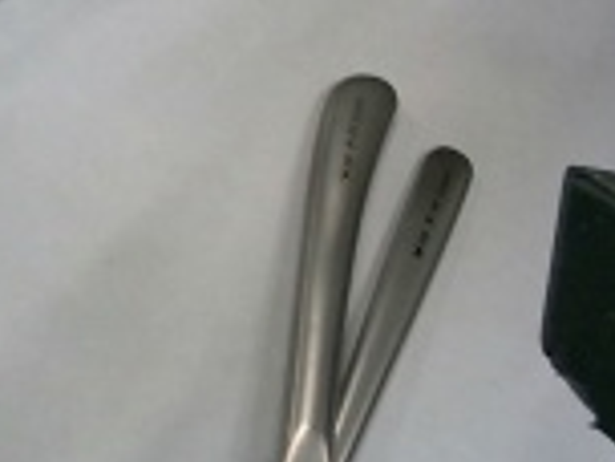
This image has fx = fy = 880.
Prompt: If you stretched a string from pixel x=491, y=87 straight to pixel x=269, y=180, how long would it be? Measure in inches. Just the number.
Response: 3.0

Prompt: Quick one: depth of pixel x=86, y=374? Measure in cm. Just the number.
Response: 18.5

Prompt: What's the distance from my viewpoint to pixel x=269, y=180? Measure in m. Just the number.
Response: 0.223

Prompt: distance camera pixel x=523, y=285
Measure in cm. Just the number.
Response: 22.9

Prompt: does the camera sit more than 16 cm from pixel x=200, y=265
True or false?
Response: true

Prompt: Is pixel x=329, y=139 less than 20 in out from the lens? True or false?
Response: true

